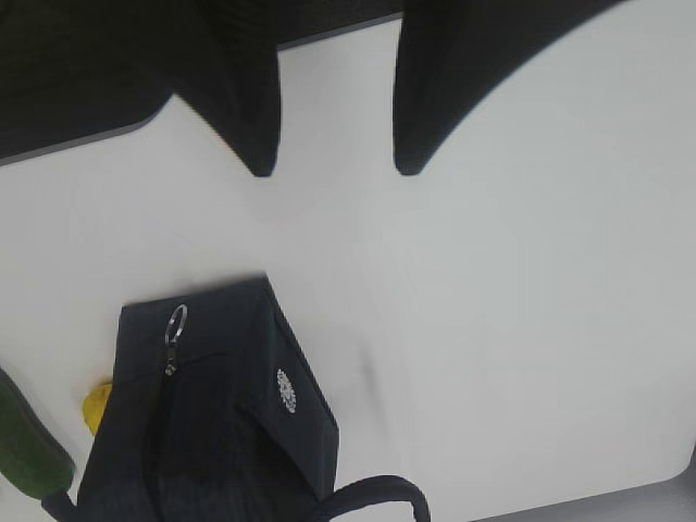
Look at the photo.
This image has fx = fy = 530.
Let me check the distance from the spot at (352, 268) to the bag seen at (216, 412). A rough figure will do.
162 mm
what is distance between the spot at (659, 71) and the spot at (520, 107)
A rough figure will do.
93 mm
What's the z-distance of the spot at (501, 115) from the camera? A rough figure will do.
367 mm
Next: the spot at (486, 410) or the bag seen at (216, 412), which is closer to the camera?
the bag seen at (216, 412)
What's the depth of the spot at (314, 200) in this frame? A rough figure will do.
391 mm
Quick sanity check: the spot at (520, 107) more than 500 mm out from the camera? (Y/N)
N
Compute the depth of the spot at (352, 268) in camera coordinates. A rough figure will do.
431 mm
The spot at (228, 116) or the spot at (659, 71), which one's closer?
the spot at (228, 116)
